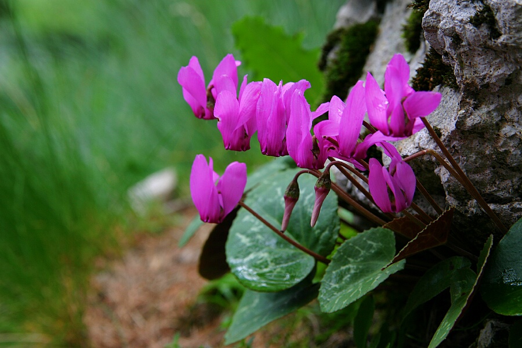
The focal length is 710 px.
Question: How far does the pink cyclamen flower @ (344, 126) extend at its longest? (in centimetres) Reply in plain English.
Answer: It measures roughly 2.5 cm.

